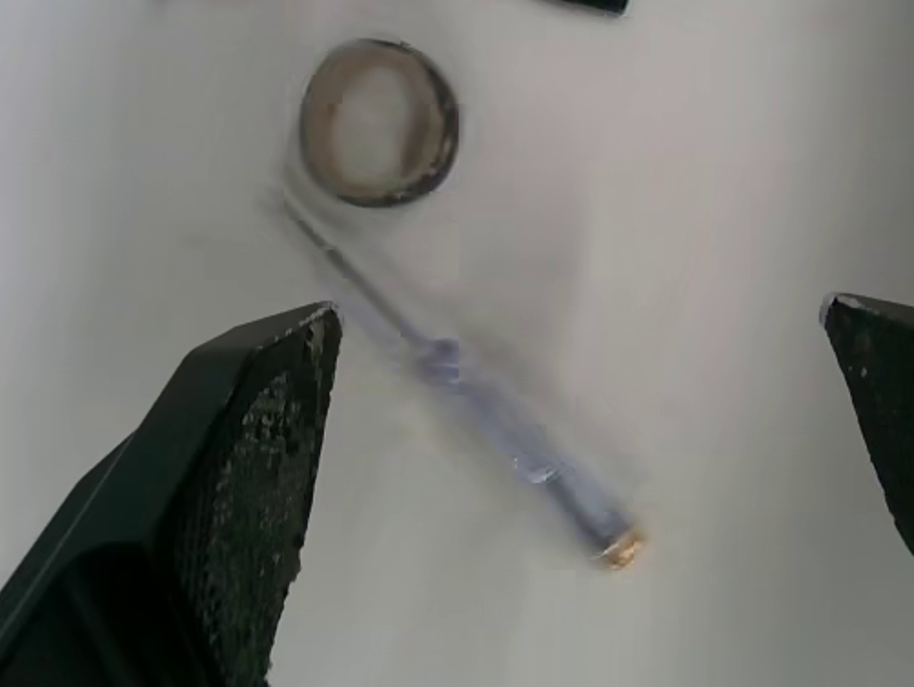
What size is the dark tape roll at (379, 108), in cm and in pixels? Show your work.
True span ≈ 3.9 cm
Endpoints: (379, 41), (379, 206)
Apparent span = 206 − 41 = 165 px
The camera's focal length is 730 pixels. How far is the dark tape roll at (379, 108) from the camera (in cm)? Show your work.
Distance from the camera = focal length × true span ÷ apparent span = 730 × 3.9 ÷ 165 = 17.3 cm
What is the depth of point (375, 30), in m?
0.171
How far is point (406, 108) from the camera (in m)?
0.169
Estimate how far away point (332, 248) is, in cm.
17.2
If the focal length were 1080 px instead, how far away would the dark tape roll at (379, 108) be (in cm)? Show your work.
Distance from the camera = focal length × true span ÷ apparent span = 1080 × 3.9 ÷ 165 = 25.5 cm
